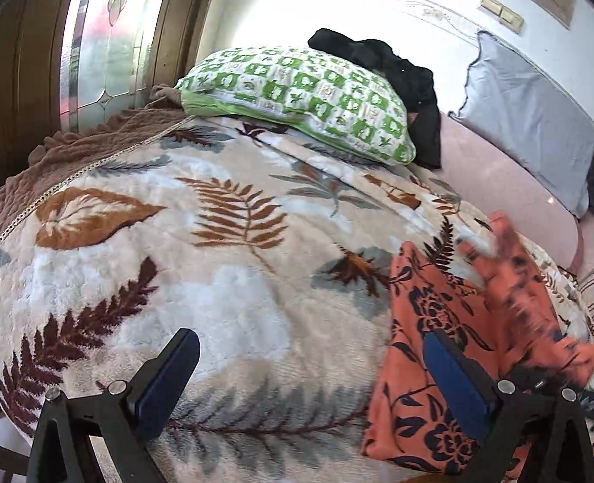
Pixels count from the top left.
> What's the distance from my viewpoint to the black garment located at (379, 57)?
It's about 0.546m away.
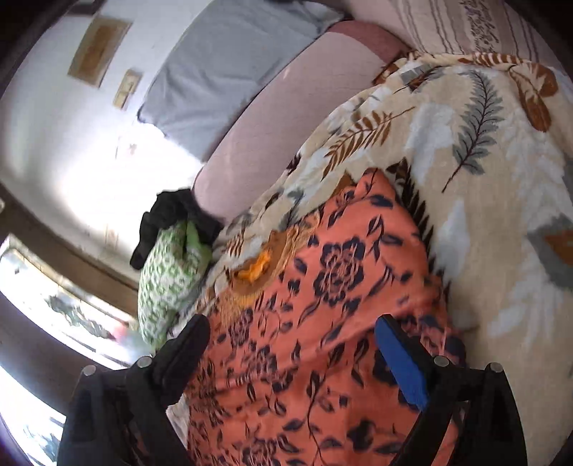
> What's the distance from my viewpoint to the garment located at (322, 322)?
It's about 0.205m away.
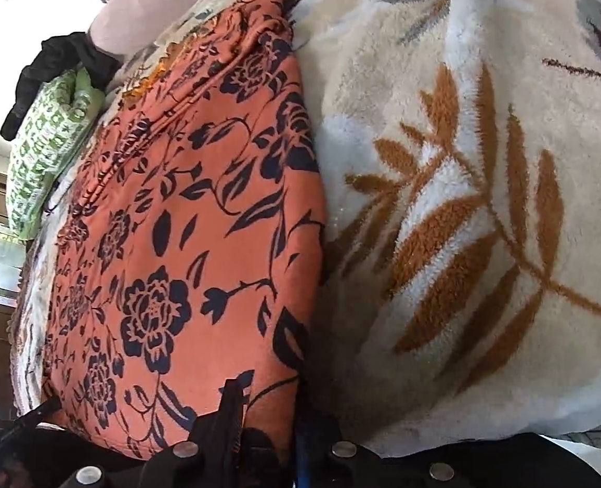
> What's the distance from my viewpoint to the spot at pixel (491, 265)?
It's about 0.096m away.
